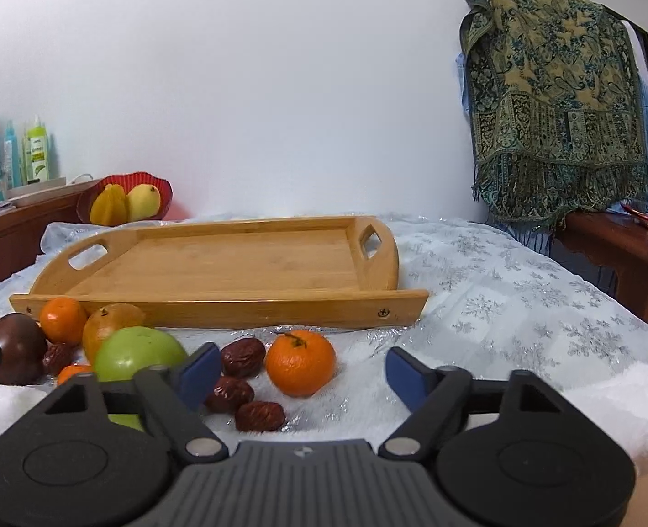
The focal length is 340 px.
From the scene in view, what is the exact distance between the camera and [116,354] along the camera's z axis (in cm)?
14.0

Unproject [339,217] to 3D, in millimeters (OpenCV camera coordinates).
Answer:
(22, -63, 467)

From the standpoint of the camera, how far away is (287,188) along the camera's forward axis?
784 mm

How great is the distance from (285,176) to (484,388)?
744 mm

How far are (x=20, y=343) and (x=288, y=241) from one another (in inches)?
12.51

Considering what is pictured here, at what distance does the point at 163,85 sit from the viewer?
27.35 inches

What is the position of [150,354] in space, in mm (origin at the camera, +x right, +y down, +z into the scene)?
(-84, 44, 146)

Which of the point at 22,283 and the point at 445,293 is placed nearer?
the point at 445,293

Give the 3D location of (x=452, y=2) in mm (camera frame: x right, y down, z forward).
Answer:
(333, -656, 623)

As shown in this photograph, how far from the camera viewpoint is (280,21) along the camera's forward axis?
0.652 meters

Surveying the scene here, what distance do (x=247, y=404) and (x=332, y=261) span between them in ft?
0.683

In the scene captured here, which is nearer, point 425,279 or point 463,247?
point 425,279

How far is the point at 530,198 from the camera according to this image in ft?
2.064

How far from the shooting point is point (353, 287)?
0.286 m

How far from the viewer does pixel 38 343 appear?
0.177 m

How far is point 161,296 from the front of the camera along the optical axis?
234 millimetres

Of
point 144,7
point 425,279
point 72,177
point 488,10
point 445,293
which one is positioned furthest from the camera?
point 72,177

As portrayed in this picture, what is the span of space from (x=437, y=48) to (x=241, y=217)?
0.635 metres

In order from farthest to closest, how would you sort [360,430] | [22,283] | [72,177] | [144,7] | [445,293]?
[72,177] → [144,7] → [22,283] → [445,293] → [360,430]

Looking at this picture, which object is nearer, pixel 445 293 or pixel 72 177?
pixel 445 293

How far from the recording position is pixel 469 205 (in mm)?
791

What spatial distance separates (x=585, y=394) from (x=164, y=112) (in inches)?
35.78

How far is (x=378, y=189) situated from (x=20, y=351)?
2.456 feet
